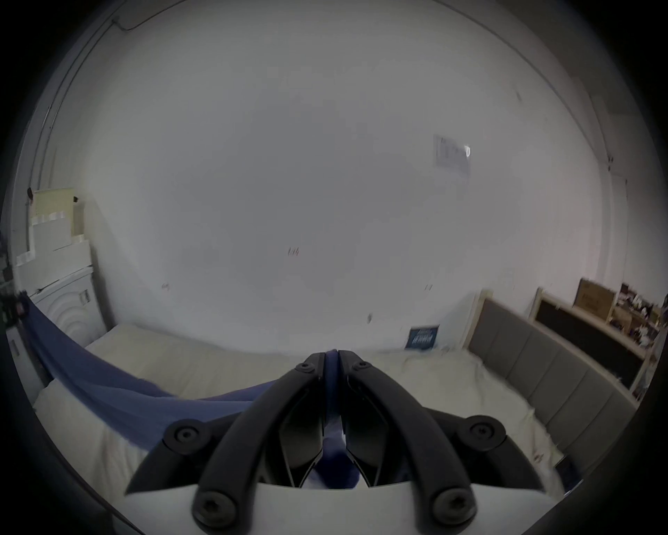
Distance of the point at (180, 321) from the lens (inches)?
30.3
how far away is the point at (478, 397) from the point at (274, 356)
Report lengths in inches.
34.5
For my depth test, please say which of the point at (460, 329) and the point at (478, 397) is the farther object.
point at (460, 329)
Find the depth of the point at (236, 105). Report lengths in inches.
22.5
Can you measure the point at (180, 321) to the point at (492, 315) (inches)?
59.8
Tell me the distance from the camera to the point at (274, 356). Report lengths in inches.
31.6
